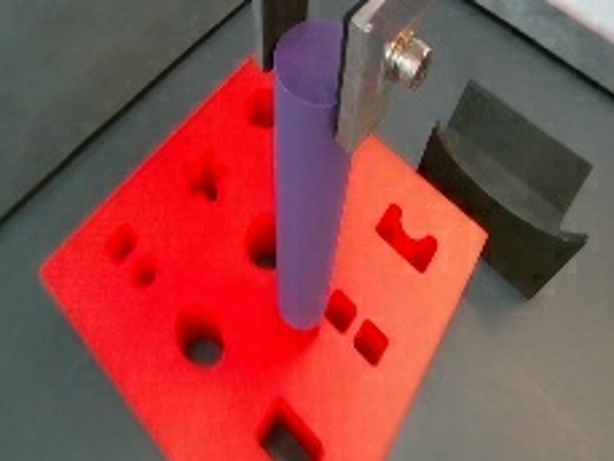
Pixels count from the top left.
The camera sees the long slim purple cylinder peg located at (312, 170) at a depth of 17 cm.
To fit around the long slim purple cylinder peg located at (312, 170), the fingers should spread 3 cm.
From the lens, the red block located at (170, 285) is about 28 cm away.
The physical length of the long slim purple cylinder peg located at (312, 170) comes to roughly 15 cm.
